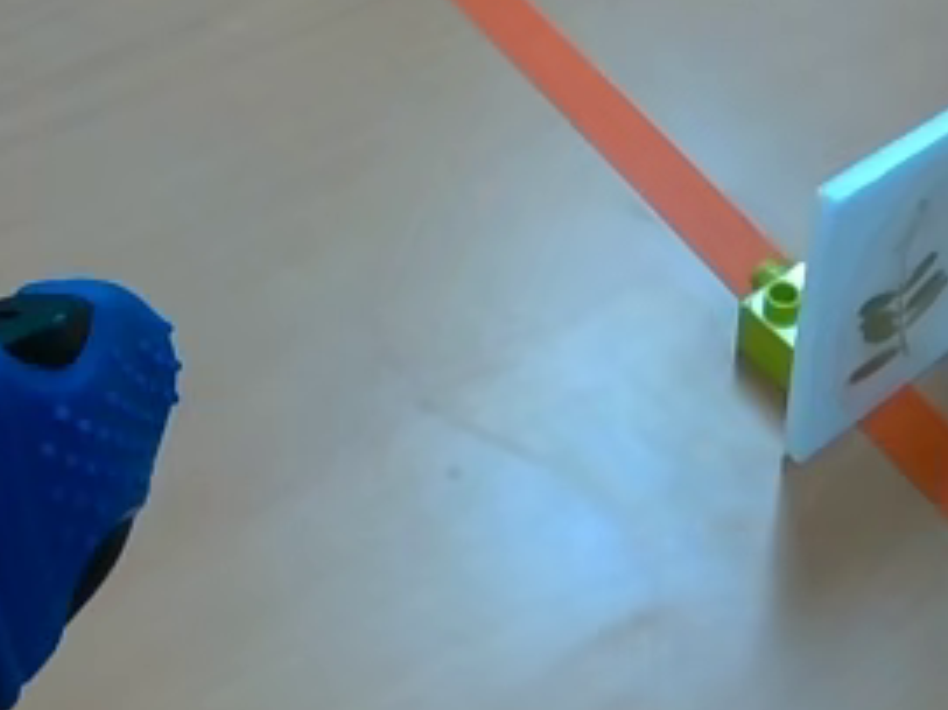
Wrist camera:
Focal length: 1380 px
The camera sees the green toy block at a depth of 0.342 metres.
